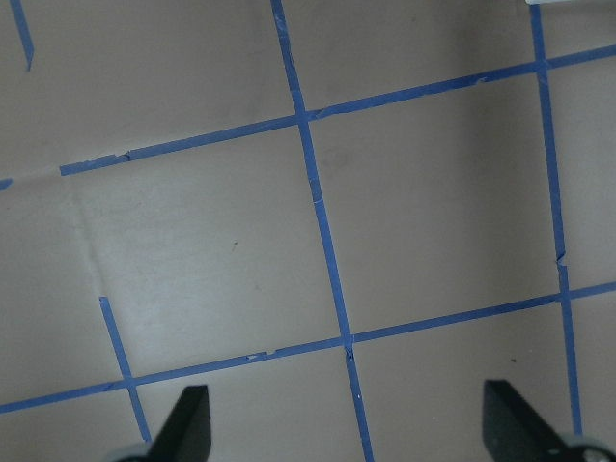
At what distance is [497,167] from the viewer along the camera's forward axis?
0.453 meters

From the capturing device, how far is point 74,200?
46.1 cm

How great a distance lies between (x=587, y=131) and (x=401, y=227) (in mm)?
207

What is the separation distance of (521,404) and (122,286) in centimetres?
43.7

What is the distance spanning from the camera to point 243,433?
512mm

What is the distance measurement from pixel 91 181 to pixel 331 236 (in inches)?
9.90

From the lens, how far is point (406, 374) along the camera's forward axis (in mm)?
497

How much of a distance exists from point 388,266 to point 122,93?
1.048 feet

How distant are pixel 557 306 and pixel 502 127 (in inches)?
7.99

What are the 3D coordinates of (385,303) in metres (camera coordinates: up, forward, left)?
(-0.078, 0.481, -0.083)

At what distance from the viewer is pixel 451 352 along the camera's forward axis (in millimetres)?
492

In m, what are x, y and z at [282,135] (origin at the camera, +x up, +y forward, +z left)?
(0.095, 0.448, 0.025)

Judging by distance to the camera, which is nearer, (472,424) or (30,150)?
(30,150)

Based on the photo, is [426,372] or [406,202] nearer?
[406,202]

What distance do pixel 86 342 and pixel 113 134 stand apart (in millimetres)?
227

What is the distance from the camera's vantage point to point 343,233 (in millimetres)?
467

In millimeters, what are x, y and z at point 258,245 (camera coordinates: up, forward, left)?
(-16, 470, 52)

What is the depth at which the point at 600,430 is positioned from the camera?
0.511 meters

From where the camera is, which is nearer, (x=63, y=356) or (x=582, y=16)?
(x=582, y=16)

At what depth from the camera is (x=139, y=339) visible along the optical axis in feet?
1.608

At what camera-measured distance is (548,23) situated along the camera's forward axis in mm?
425
